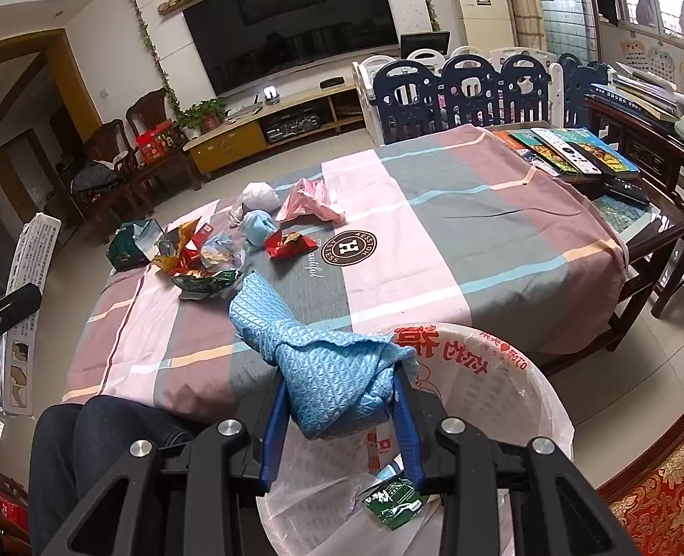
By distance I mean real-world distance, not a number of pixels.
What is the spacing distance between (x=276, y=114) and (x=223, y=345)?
2287 mm

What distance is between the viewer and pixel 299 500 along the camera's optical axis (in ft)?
0.793

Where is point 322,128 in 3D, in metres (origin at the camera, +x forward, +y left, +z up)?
(2.267, 0.159, 1.200)

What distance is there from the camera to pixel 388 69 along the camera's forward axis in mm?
1307

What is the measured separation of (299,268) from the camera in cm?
44.4

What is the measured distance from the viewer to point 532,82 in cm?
128.9

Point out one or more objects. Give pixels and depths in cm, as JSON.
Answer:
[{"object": "crumpled blue cloth", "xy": [328, 371], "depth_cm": 10.5}, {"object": "bag-lined bin", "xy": [473, 391], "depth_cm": 30.7}]

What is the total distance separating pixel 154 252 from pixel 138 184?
2.205 metres

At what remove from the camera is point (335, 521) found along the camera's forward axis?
0.272 m

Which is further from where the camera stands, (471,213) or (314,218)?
(314,218)

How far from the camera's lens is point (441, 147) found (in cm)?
63.8

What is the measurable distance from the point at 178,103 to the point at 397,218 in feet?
9.192

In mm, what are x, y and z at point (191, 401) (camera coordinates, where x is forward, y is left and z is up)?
(329, 189, -153)

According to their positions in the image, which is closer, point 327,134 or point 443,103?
point 443,103

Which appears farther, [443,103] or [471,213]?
[443,103]

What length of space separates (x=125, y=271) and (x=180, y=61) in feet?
8.120

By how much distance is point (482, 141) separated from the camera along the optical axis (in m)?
0.603

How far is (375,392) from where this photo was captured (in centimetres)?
10.1
